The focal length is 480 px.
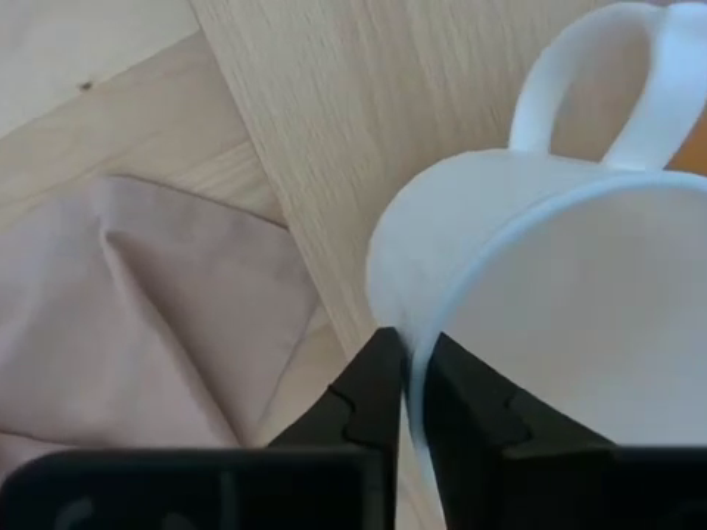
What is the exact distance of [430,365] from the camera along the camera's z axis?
0.088 meters

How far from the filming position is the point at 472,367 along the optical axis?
82mm

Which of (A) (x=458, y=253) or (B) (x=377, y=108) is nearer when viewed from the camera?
(A) (x=458, y=253)

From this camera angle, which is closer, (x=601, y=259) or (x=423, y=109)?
(x=601, y=259)

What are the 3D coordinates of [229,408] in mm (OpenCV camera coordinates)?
(-62, 72, 239)

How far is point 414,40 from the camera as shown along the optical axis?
0.164 meters

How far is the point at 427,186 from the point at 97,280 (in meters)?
0.150

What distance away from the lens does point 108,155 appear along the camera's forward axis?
0.207 m

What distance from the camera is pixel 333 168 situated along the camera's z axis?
0.173 m

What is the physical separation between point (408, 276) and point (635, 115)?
59mm

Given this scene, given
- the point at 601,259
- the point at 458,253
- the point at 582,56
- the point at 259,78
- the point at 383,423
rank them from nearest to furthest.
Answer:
the point at 383,423 < the point at 458,253 < the point at 582,56 < the point at 601,259 < the point at 259,78

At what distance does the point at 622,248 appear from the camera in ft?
0.429

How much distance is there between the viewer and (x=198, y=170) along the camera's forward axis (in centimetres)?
21.2

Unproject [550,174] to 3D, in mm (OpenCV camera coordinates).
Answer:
(42, -19, 99)

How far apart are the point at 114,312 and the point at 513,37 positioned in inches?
7.66

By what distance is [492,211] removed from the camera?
9.7cm

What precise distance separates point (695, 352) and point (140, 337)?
0.203 m
